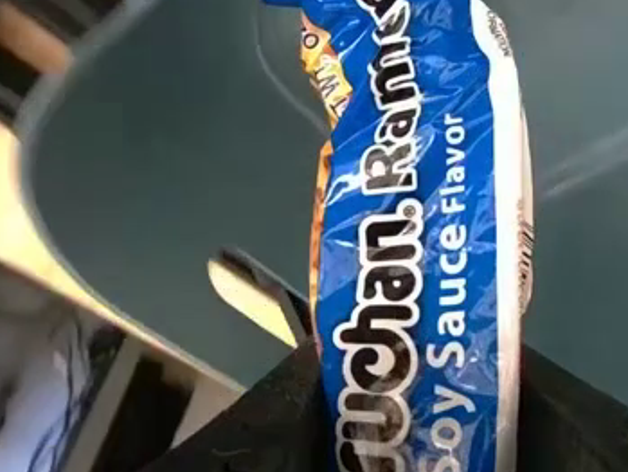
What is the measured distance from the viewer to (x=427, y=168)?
7.8cm

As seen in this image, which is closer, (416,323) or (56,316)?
(416,323)

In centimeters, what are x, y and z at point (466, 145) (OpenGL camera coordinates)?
(2.0, 1.2, -7.7)

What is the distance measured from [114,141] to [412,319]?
0.327ft

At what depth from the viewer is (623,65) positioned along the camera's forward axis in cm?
20.9

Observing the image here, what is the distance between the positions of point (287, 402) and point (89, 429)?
125.8 centimetres

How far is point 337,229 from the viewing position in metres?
0.081

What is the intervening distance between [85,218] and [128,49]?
1.60 inches

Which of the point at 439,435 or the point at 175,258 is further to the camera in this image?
the point at 175,258

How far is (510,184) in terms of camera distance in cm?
7.5

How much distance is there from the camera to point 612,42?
20.3 cm

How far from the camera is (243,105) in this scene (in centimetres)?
19.4

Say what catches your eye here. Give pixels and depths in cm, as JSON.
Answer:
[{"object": "blue soy sauce packet", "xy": [416, 236], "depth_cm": 7.6}]

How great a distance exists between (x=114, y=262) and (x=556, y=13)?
0.166 metres

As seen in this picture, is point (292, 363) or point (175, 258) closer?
point (292, 363)

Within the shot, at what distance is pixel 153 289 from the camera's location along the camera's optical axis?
6.26 inches

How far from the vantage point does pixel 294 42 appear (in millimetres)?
202

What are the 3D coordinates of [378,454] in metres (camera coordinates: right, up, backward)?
(0.008, -0.028, -0.074)
